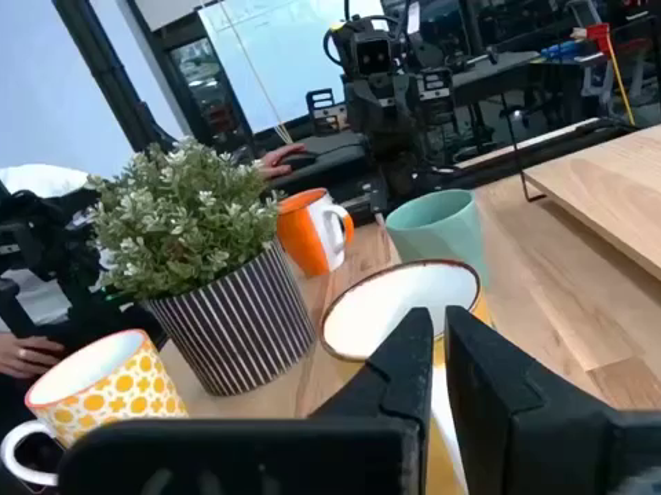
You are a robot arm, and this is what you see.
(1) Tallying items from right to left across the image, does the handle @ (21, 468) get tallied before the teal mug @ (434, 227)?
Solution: no
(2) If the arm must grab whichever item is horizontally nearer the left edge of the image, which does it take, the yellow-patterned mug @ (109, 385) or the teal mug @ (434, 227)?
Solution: the yellow-patterned mug
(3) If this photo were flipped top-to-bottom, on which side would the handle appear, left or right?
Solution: left
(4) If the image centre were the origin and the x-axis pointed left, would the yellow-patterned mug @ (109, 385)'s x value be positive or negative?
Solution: positive
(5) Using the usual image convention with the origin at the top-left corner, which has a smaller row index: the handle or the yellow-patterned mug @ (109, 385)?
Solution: the yellow-patterned mug
